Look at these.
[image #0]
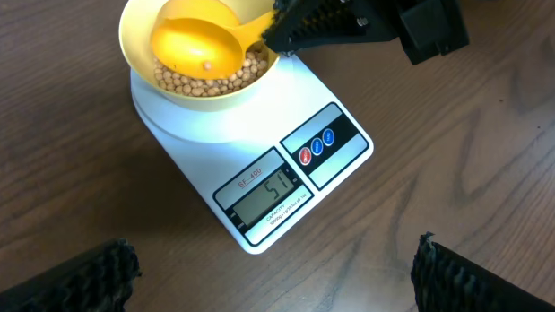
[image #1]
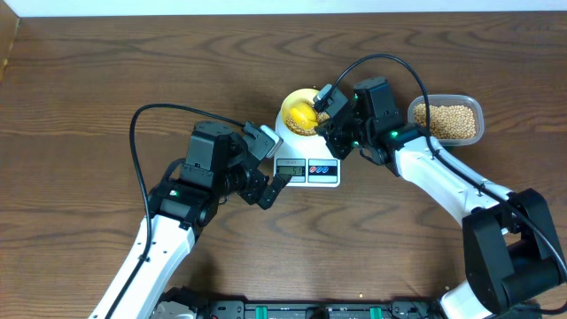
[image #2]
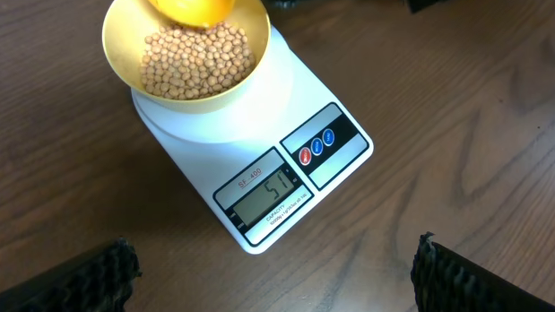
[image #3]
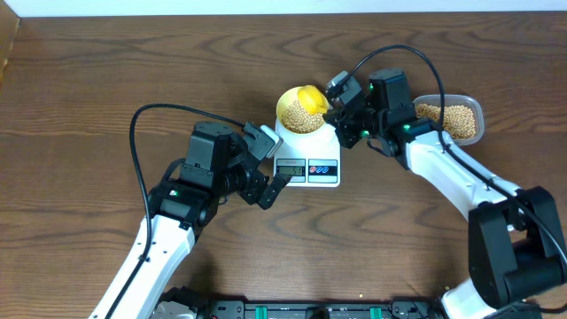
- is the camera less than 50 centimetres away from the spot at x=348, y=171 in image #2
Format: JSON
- {"estimate": true}
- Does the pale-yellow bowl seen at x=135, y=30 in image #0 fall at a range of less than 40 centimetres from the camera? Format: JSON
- {"estimate": true}
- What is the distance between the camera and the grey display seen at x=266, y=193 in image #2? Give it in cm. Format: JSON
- {"estimate_cm": 24}
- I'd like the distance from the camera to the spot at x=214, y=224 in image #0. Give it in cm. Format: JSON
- {"estimate_cm": 25}
